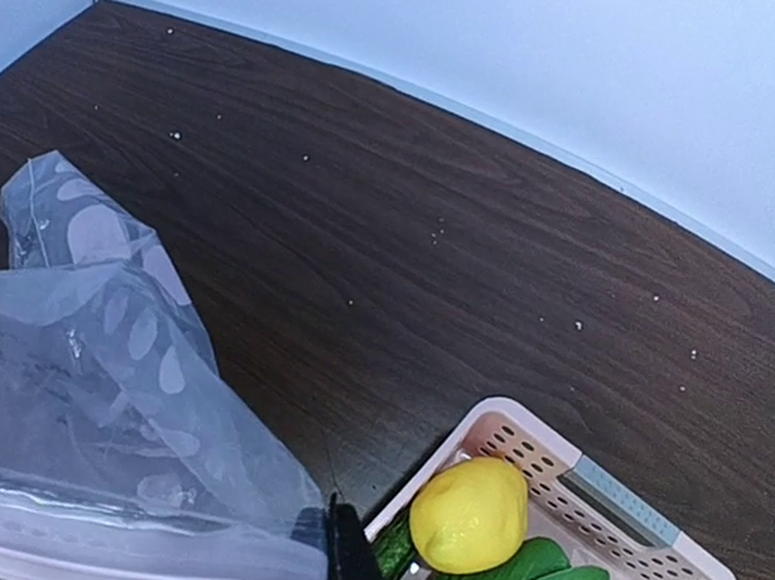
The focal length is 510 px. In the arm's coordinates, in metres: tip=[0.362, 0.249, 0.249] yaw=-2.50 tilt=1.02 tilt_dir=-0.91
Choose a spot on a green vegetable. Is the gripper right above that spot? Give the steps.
Green vegetable: at (393, 544)
Spot straight below the gripper: (346, 553)
Offset right in the picture ~ 0.029 m
Offset up in the picture ~ 0.003 m
Picture right, in the arm's axes = (cos(yaw), sin(yaw)) = (cos(-2.50), sin(-2.50)) = (-0.801, -0.598)
Picture up, in the arm's axes = (-sin(yaw), cos(yaw)) = (0.598, -0.801)
Move = offset right * picture right + offset up * picture up = 0.029 * (-0.801, -0.598) + 0.003 * (0.598, -0.801) = (-0.021, -0.020) m
Target = tip + move = (0.362, 0.249) + (-0.021, -0.020) = (0.341, 0.229) m
Length of the move = sqrt((-0.021)**2 + (-0.020)**2) = 0.029 m
Lined up (within 0.02 m)? 0.029 >= 0.02, so no
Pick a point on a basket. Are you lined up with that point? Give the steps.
Basket: at (666, 577)
Spot straight below the gripper: (346, 553)
Offset right in the picture ~ 0.199 m
Offset up in the picture ~ -0.046 m
Picture right, in the arm's axes = (cos(yaw), sin(yaw)) = (cos(-2.50), sin(-2.50)) = (-0.801, -0.598)
Picture up, in the arm's axes = (-sin(yaw), cos(yaw)) = (0.598, -0.801)
Move = offset right * picture right + offset up * picture up = 0.199 * (-0.801, -0.598) + (-0.046) * (0.598, -0.801) = (-0.187, -0.082) m
Target = tip + move = (0.362, 0.249) + (-0.187, -0.082) = (0.175, 0.167) m
Length of the move = sqrt((-0.187)**2 + (-0.082)**2) = 0.204 m
Lined up (within 0.02 m)? 0.204 >= 0.02, so no
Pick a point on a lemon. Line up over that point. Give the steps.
Lemon: at (469, 513)
Spot straight below the gripper: (346, 553)
Offset right in the picture ~ 0.066 m
Offset up in the picture ~ 0.016 m
Picture right, in the arm's axes = (cos(yaw), sin(yaw)) = (cos(-2.50), sin(-2.50)) = (-0.801, -0.598)
Picture up, in the arm's axes = (-sin(yaw), cos(yaw)) = (0.598, -0.801)
Move = offset right * picture right + offset up * picture up = 0.066 * (-0.801, -0.598) + 0.016 * (0.598, -0.801) = (-0.043, -0.052) m
Target = tip + move = (0.362, 0.249) + (-0.043, -0.052) = (0.319, 0.197) m
Length of the move = sqrt((-0.043)**2 + (-0.052)**2) = 0.067 m
Already lined up (within 0.02 m)? 0.067 >= 0.02, so no
